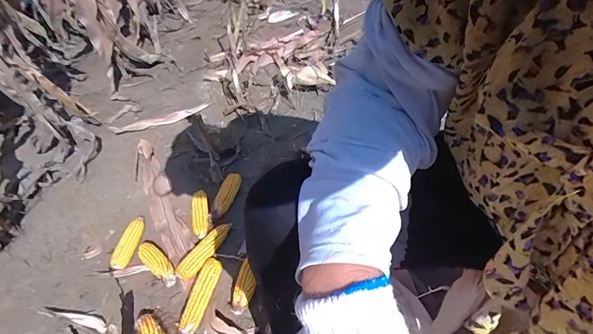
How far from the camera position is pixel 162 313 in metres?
0.770

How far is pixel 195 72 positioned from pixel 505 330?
147.3cm

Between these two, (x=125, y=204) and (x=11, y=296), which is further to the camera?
(x=125, y=204)

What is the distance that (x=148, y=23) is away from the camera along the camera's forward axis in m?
1.885

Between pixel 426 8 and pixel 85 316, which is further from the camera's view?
pixel 85 316

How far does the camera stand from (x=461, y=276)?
0.575 metres

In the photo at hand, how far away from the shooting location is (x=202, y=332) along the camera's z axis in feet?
2.367

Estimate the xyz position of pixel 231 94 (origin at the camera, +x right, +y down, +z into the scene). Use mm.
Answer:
(-277, -305, 1441)

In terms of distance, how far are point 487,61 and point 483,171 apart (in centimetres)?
9.9

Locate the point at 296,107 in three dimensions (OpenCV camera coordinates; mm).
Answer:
(-1, -227, 1307)

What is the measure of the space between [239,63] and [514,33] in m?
1.398

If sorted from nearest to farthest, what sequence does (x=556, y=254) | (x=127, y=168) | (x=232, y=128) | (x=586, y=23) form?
1. (x=586, y=23)
2. (x=556, y=254)
3. (x=127, y=168)
4. (x=232, y=128)

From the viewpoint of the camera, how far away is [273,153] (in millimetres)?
1095

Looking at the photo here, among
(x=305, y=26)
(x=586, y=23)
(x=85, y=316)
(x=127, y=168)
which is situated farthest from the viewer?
(x=305, y=26)

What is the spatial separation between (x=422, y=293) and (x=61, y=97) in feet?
3.963

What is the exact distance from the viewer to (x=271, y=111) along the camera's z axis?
1300 millimetres

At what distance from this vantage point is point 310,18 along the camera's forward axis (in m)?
1.881

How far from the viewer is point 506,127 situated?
0.724ft

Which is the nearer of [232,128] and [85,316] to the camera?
[85,316]

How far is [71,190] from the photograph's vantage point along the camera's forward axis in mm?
1061

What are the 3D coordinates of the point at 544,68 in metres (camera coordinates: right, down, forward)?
(0.153, -0.061, 0.209)

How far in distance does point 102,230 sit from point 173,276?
1.025 feet

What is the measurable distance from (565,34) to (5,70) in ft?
4.270
